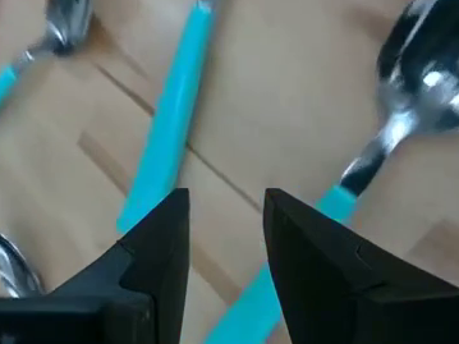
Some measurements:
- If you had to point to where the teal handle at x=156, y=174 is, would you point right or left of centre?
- Left
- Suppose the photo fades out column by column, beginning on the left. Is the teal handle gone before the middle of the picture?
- Yes
